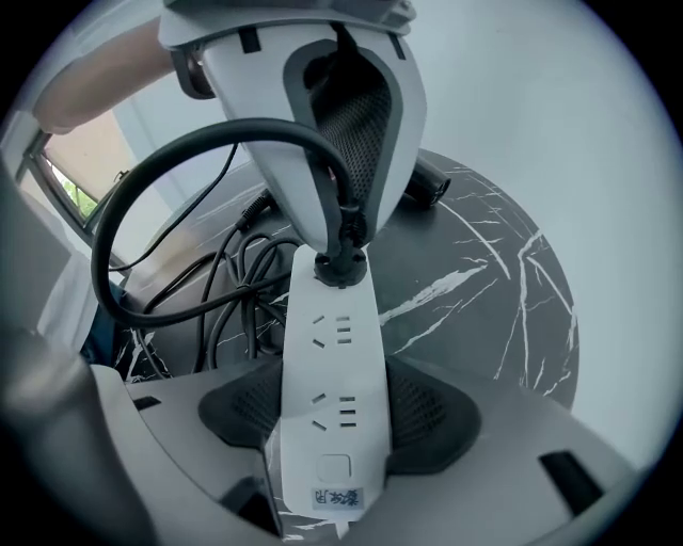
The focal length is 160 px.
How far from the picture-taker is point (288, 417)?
0.215ft

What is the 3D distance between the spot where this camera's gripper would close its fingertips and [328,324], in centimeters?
2.6

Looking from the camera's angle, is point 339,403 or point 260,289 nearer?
point 339,403

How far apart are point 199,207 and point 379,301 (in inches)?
14.85

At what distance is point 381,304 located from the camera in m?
0.123

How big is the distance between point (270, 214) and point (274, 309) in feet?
0.467

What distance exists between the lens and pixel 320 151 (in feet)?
0.149

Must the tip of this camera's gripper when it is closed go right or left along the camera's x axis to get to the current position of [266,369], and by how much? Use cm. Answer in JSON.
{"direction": "left", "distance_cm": 2.9}

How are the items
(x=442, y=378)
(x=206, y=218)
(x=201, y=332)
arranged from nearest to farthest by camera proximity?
(x=442, y=378) → (x=201, y=332) → (x=206, y=218)

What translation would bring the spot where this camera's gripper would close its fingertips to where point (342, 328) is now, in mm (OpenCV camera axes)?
(8, -21, -15)

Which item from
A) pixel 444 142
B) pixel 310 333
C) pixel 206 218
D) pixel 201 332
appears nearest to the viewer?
pixel 310 333

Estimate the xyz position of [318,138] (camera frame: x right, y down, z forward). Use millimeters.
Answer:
(-7, -42, 41)

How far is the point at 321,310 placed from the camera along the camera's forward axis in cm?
9.7

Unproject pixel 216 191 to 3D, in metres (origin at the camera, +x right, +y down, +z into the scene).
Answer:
(-0.273, -0.183, 0.279)

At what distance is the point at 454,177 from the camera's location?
244 mm

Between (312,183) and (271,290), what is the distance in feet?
0.349

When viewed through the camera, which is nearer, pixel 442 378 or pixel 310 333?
pixel 442 378

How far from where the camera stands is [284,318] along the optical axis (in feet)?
0.387

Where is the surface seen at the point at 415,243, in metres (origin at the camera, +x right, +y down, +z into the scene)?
(0.077, -0.032, 0.155)

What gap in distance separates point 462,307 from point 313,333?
4.77 inches

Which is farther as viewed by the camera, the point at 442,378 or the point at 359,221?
the point at 359,221

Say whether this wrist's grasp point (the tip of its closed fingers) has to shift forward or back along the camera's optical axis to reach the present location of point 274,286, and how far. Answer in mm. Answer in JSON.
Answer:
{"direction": "forward", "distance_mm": 30}

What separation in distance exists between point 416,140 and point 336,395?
13.6 cm

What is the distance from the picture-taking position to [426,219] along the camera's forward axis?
6.93 inches

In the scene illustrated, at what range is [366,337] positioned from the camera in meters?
0.089

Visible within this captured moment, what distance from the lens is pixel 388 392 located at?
2.85 inches

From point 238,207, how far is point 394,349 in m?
0.285
